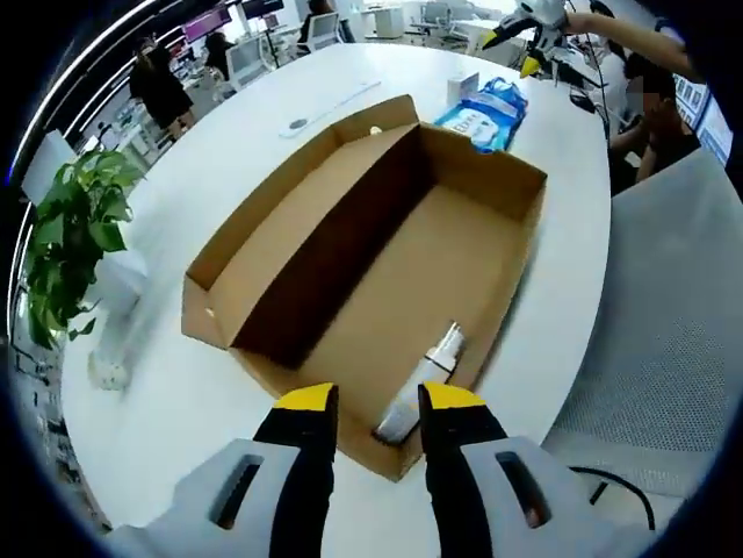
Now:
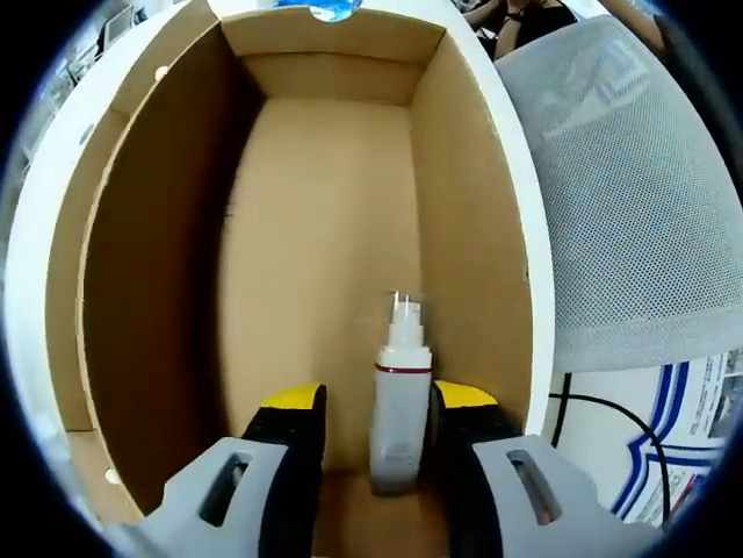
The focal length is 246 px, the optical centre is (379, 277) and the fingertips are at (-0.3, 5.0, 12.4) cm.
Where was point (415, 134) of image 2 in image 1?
[516, 241]
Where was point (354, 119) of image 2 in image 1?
[483, 220]
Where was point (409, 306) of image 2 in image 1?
[457, 333]
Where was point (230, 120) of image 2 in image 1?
[410, 188]
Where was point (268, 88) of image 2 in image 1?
[439, 178]
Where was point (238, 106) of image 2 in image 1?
[417, 180]
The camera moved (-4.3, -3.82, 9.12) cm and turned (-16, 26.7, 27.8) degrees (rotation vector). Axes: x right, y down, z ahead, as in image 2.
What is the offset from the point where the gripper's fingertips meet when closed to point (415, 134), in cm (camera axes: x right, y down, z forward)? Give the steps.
In image 1: (516, 241)
Lens distortion: too large to triangulate
Depth by eye ≈ 16.3 cm
Right of the camera ≈ 2.7 cm
Down from the camera ≈ -10.9 cm
From the fingertips = (right, down, depth) - fingertips = (2.7, -10.9, 16.3) - (-0.3, 5.0, 12.4) = (3.0, -15.9, 3.9) cm
Between the fingers? no
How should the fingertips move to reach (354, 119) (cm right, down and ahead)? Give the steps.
In image 1: (483, 220)
Lens distortion: too large to triangulate
Depth by eye ≈ 16.7 cm
Right of the camera ≈ -2.0 cm
Down from the camera ≈ -12.7 cm
From the fingertips = (right, down, depth) - fingertips = (-2.0, -12.7, 16.7) - (-0.3, 5.0, 12.4) = (-1.7, -17.7, 4.3) cm
Between the fingers? no
